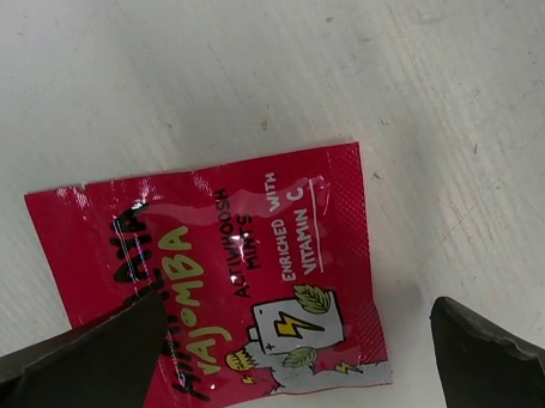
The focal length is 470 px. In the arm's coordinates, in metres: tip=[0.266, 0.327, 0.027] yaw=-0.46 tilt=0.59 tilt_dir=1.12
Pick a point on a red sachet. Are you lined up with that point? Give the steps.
Red sachet: at (250, 248)
Spot straight below the gripper: (297, 302)
Gap right in the picture ≈ -0.015 m
Gap up in the picture ≈ 0.018 m
Picture right, in the arm's axes = (cos(yaw), sin(yaw)) = (cos(-0.46), sin(-0.46)) = (0.896, -0.444)
Picture up, in the arm's axes = (-sin(yaw), cos(yaw)) = (0.444, 0.896)
Move = gap right · picture right + gap up · picture up = -0.015 · (0.896, -0.444) + 0.018 · (0.444, 0.896) = (-0.005, 0.023) m
Goal = tip + move = (0.266, 0.327) + (-0.005, 0.023) = (0.261, 0.350) m
Distance to move = √((-0.005)² + 0.023²) = 0.024 m
Lined up (within 0.02 m)? 0.024 ≥ 0.02, so no
